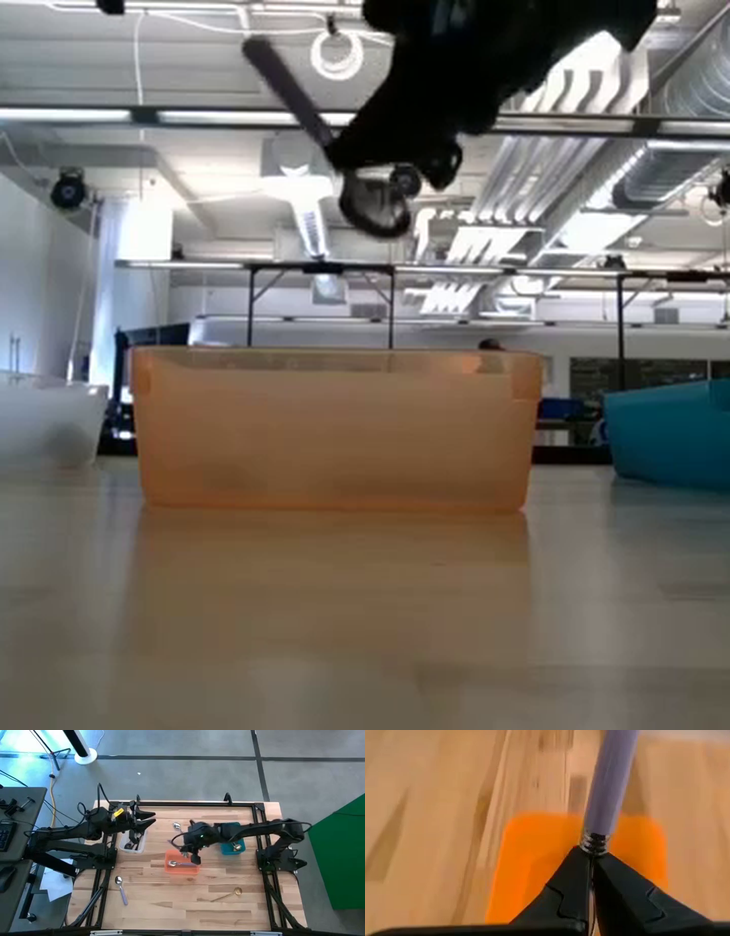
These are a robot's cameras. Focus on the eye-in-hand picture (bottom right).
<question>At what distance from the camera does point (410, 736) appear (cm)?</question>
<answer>Approximately 41.9 cm.</answer>
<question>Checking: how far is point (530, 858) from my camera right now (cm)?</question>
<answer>Roughly 31.2 cm.</answer>
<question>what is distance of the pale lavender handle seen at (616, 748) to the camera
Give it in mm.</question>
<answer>The depth is 91 mm.</answer>
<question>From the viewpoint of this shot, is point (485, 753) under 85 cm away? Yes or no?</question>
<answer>yes</answer>
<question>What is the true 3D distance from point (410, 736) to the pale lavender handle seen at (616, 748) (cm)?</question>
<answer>Just about 40.2 cm.</answer>
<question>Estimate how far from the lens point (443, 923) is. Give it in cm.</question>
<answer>Approximately 30.0 cm.</answer>
